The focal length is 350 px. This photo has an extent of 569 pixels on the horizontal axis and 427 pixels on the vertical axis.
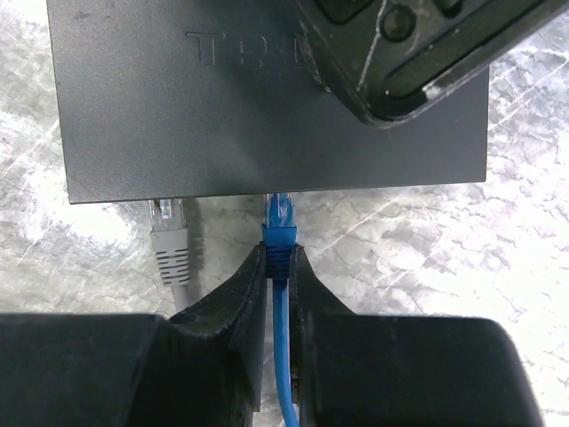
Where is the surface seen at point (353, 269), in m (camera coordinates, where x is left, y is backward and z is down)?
(-0.029, -0.165, 0.027)

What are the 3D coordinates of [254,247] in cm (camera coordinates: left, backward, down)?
(1.4, -13.8, 1.4)

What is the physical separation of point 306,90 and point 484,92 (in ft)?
0.24

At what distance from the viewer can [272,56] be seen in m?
0.12

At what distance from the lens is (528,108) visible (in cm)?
17.8

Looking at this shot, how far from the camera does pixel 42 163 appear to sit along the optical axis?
0.425 feet

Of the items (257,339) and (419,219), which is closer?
(257,339)

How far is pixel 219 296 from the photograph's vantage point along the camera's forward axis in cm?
9.0

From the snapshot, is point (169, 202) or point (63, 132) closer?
point (63, 132)

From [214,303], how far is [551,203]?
19.3 cm

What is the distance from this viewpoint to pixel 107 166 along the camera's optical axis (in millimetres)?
111

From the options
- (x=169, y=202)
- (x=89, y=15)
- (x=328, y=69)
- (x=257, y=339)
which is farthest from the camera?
(x=169, y=202)

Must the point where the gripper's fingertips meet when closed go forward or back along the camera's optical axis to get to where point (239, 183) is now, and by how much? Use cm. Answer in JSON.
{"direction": "back", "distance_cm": 2.7}

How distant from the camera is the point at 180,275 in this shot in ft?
0.45

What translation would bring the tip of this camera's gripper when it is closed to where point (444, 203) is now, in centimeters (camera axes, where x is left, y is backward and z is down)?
(-8.1, -2.3, -2.3)

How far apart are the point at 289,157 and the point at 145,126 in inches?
1.92

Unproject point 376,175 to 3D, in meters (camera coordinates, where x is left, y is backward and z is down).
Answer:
(-0.033, -0.134, -0.014)

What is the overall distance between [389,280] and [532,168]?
98 millimetres

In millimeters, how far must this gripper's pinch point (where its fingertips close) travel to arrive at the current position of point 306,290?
56

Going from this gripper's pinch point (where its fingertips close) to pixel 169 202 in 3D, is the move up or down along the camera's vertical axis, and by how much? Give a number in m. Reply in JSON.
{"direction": "up", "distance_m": 0.022}

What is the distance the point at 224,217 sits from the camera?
0.485 ft

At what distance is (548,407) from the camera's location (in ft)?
0.67

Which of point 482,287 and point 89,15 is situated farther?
point 482,287

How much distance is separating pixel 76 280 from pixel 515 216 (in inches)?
8.27

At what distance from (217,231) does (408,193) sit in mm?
91

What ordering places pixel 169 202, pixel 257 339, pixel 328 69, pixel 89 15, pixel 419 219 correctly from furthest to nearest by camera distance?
pixel 419 219 > pixel 169 202 > pixel 89 15 > pixel 257 339 > pixel 328 69

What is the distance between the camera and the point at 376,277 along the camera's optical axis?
0.17 metres
